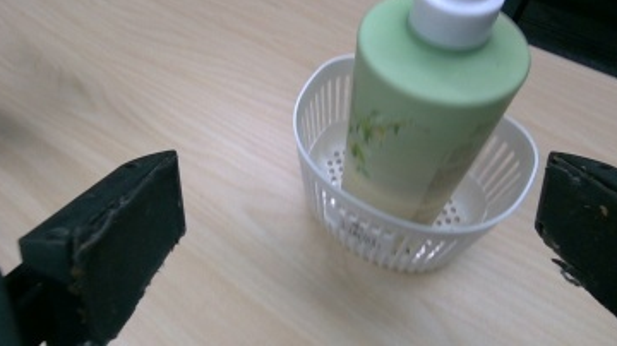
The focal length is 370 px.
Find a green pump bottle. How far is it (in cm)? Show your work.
Position in the image: (431, 107)
Opposite edges: (361, 25), (502, 113)
Span in pixels = sqrt((502 - 361)**2 + (113 - 25)**2) = 166 px
Actual span ~ 7.3 cm
Distance from the camera = focal length * actual span / span in pixels = 370 * 7.3 / 166 = 16.3 cm
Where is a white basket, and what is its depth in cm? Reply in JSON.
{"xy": [323, 184], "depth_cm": 23.3}
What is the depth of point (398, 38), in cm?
16.3
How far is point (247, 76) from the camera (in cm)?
41.5
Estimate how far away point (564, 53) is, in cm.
139.2
